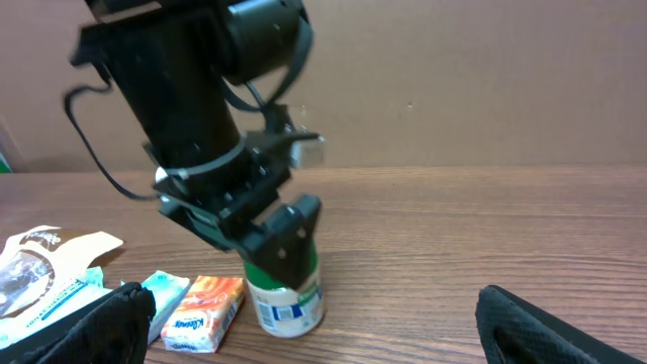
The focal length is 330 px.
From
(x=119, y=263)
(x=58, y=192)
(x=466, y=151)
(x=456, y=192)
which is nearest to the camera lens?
(x=119, y=263)

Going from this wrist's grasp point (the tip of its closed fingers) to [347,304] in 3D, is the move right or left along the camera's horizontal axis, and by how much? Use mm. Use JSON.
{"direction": "right", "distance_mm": 27}

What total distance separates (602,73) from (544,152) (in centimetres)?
13.9

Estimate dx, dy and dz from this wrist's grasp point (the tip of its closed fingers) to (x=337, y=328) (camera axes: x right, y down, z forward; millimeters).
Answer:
(16, 103, 211)

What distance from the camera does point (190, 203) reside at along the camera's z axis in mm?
225

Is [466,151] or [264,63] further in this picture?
[466,151]

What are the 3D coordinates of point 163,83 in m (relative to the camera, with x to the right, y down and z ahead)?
(-0.087, -0.054, 0.181)

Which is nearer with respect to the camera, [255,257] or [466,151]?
[255,257]

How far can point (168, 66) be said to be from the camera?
17.9 cm

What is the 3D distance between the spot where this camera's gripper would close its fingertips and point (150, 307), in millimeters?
50

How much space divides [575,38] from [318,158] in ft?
1.515

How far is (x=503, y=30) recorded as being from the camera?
497 millimetres

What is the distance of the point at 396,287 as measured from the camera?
34.4 cm

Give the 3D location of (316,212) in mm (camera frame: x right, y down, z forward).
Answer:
(-3, 24, 241)

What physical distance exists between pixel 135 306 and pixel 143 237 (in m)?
0.455

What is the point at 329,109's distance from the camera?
603mm

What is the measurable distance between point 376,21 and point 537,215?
1.224 ft

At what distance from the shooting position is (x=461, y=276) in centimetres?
34.8

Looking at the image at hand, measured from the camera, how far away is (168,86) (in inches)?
7.20

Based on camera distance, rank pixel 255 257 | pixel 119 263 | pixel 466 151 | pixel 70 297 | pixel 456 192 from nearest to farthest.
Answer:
pixel 255 257, pixel 70 297, pixel 119 263, pixel 456 192, pixel 466 151

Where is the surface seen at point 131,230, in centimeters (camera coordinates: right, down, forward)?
(-29.4, 7.7, 50.7)

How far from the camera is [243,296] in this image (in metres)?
0.340

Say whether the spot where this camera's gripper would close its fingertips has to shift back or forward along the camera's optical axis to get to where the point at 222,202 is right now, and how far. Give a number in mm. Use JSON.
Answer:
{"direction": "forward", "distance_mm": 124}

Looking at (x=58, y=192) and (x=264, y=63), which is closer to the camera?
(x=264, y=63)

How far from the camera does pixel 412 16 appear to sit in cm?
51.2

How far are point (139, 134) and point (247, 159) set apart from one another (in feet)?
2.010

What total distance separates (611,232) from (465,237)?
0.167 m
